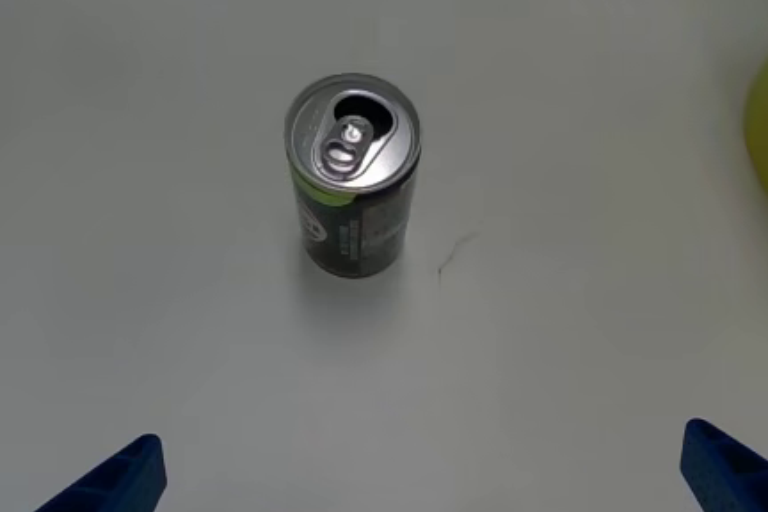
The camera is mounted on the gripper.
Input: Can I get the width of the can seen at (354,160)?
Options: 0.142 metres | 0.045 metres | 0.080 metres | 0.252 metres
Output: 0.045 metres
